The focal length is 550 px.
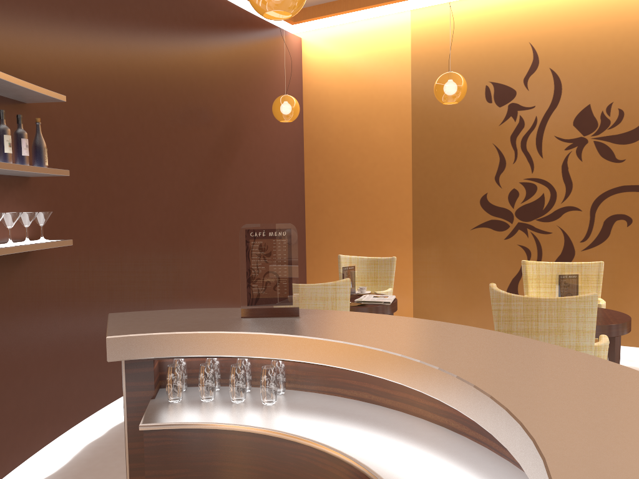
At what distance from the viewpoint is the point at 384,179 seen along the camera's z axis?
6.84 meters

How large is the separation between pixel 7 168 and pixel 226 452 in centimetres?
183

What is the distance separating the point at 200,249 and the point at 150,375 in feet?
11.0

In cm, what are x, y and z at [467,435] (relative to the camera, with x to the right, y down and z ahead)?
(48, 64, 181)

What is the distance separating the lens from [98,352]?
4.11 m

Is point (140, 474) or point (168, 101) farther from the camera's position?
point (168, 101)

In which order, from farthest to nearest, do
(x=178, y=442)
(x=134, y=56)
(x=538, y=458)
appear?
1. (x=134, y=56)
2. (x=178, y=442)
3. (x=538, y=458)

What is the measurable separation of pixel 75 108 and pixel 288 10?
78.9 inches

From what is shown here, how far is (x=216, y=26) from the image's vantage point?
574 centimetres

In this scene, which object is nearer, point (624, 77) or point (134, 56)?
point (134, 56)

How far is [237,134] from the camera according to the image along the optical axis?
20.0ft

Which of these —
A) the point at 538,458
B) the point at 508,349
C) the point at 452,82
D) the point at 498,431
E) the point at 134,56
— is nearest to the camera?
the point at 538,458

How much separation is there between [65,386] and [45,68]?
2092 mm

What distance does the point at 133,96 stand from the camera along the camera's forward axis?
4.56 m

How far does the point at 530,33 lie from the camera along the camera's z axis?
232 inches

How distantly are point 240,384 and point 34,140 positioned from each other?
2.09 m

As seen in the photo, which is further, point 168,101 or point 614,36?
point 614,36

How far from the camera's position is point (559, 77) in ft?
19.0

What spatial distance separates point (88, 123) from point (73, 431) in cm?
222

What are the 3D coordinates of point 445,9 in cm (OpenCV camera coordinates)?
(144, -264, 633)

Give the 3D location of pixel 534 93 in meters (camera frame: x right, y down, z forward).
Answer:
(2.30, -1.56, 5.92)

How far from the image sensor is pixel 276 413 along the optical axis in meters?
2.05

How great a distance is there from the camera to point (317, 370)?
2.26 m
